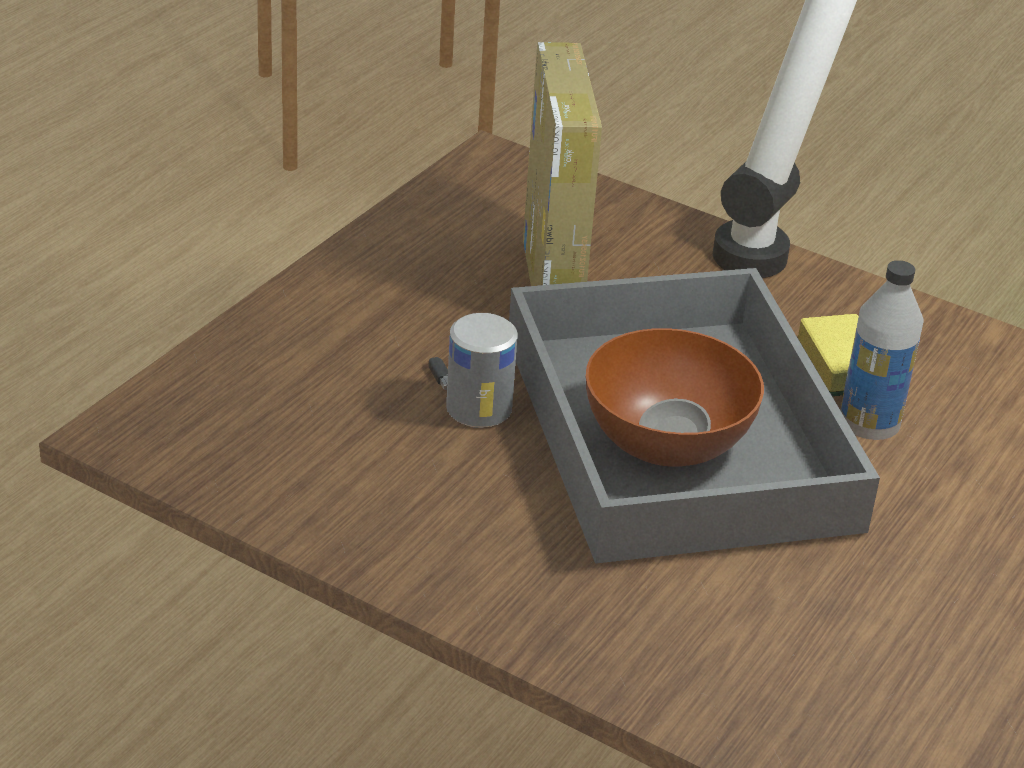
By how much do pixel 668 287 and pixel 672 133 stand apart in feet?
5.65

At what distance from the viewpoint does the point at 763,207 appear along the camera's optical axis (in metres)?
2.44

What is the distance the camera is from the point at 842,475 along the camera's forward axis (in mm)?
2073

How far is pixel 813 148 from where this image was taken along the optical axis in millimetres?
4012

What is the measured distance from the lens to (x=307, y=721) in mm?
2674

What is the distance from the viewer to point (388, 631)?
1986 millimetres

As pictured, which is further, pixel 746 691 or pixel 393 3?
pixel 393 3

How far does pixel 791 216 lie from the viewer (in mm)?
3795

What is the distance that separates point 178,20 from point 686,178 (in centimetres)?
119.8

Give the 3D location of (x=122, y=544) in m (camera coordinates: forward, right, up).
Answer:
(2.936, -0.572, -0.236)

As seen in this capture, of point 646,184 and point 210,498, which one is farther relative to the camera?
point 646,184

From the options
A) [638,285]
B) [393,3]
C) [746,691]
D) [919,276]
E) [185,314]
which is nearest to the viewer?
[746,691]

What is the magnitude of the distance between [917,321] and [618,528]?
420mm

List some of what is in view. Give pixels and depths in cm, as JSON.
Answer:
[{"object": "plug", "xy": [439, 371], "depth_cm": 228.4}, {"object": "can", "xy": [481, 370], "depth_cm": 217.2}]

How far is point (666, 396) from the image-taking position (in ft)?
7.42

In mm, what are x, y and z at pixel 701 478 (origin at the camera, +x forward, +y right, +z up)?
(2170, 206, -103)

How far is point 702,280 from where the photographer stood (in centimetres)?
236.3

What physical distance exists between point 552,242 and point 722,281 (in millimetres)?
217
